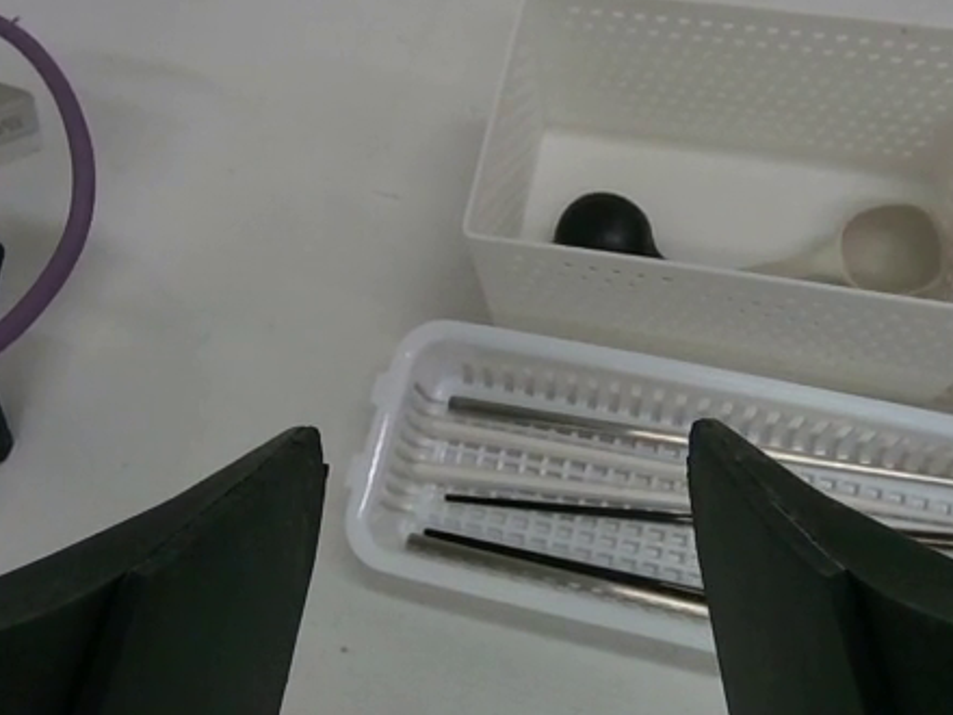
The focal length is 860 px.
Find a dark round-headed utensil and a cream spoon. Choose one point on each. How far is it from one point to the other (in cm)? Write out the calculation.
Dark round-headed utensil: at (607, 222), depth ~ 38.4 cm
Cream spoon: at (882, 250), depth ~ 37.6 cm
Offset in the image plane ~ 12.2 cm
Depth offset = 38.4 - 37.6 = 0.8 cm
Straight-line distance = sqrt(offset in the image plane**2 + depth offset**2) = sqrt(12.2**2 + 0.8**2) = 12.2 cm
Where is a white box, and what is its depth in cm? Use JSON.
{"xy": [772, 85], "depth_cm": 37.9}
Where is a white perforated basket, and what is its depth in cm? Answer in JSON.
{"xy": [380, 488], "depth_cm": 34.7}
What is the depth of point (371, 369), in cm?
40.0
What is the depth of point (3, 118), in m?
0.322
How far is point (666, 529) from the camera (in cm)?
35.9
